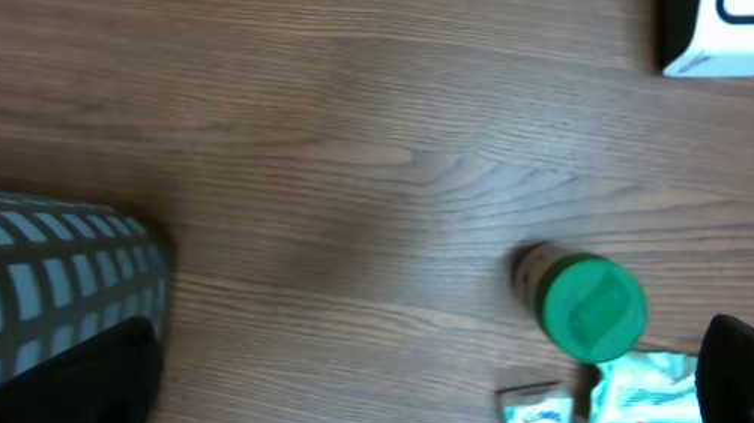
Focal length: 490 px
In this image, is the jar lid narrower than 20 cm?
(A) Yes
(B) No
(A) Yes
